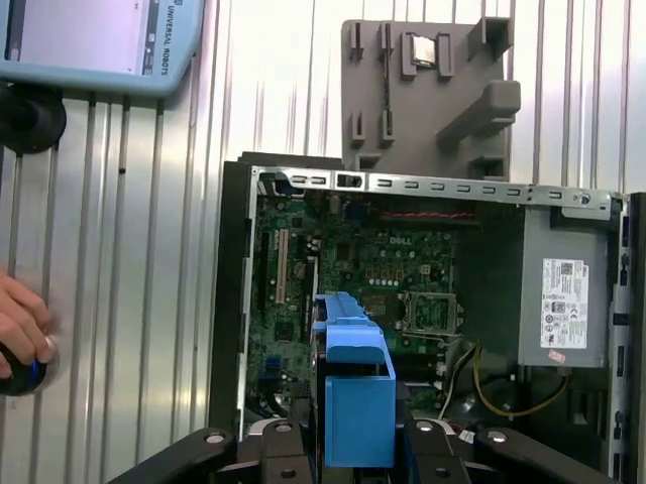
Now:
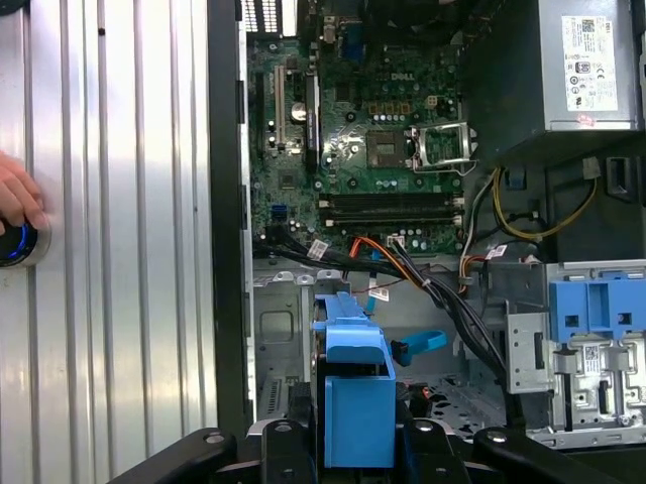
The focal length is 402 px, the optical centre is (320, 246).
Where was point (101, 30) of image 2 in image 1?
[122, 170]
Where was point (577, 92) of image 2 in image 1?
[551, 330]
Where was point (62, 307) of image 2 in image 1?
[63, 430]
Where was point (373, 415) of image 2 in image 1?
moved
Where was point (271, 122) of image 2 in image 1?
[272, 279]
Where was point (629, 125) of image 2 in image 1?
[595, 363]
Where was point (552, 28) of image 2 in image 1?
[534, 269]
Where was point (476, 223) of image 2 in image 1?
[456, 383]
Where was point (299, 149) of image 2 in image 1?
[296, 305]
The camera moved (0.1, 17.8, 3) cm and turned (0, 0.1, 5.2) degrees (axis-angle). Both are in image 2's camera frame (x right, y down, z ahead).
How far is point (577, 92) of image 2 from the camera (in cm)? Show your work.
Same point in image 1: (551, 330)
Lens distortion: small
With the camera's turn undone = (551, 330) rotated by (0, -0.1, -5.2) degrees = (557, 309)
Disparity in y = 309 - 92 = 217 px
Pixels from centre = 309 - 246 = 63 px
Depth = (focal length × move down - pixels from centre × move ahead) / disparity = (402 × 17.8 - 63 × 3) / 217 = (7155.6 - 189) / 217 = 6966.6 / 217 = 32.1 cm
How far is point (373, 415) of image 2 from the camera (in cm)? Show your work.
Same point in image 1: it moved, so can't triangulate
Estimated depth ≈ 11.6 cm
